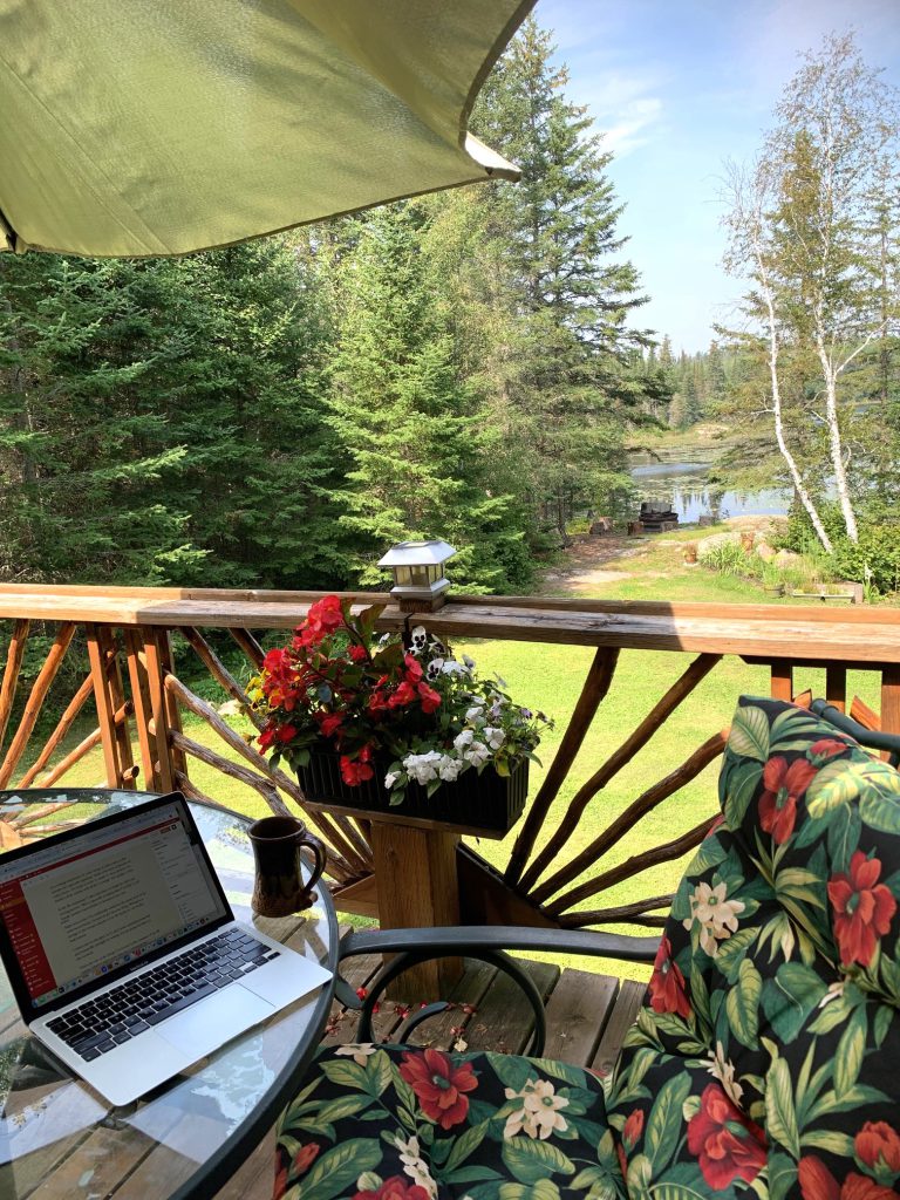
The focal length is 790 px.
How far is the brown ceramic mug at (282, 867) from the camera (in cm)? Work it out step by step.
Opposite edges: (282, 816), (282, 918)
Real size ~ 13.7 cm
Size in pixels = 918 - 816 = 102 px
Distance = focal length * real size / size in pixels = 790 * 13.7 / 102 = 106.1 cm
